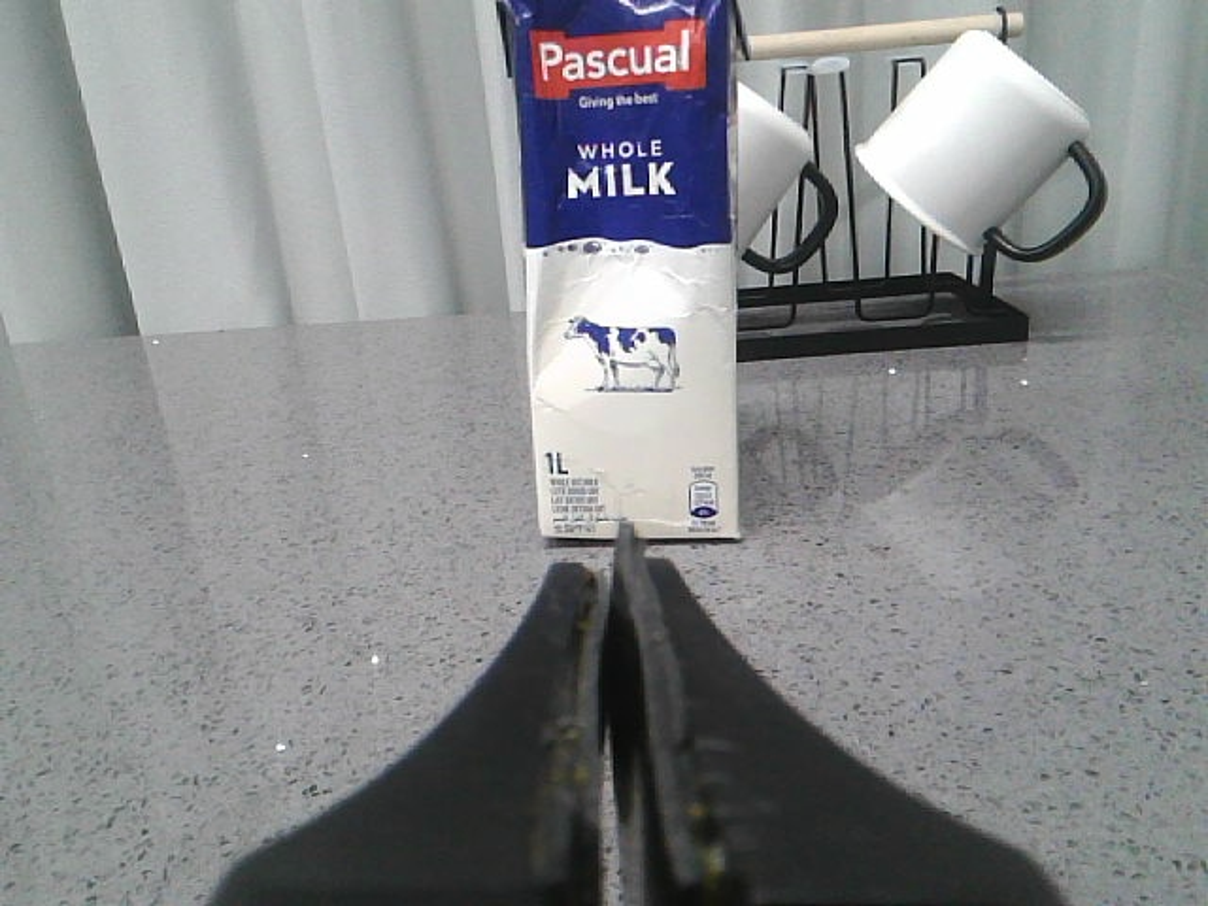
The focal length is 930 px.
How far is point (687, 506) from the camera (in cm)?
34.0
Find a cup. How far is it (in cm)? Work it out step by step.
Pixel: (984, 131)
Opposite edges: (915, 87), (1077, 237)
Apparent span = √((1077 - 915)² + (237 - 87)²) = 221 px
Actual span ≈ 11.8 cm
Depth = focal length · actual span / apparent span = 930 · 11.8 / 221 = 49.7 cm
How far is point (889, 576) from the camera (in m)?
0.317
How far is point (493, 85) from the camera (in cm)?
67.1
